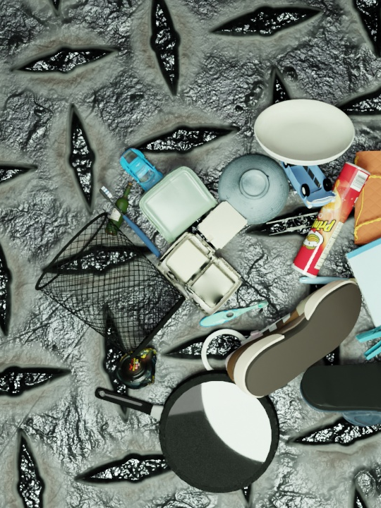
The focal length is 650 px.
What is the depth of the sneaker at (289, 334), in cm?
117.8
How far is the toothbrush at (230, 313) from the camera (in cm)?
121.8
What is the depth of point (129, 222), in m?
1.213
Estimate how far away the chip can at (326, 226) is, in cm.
118.2
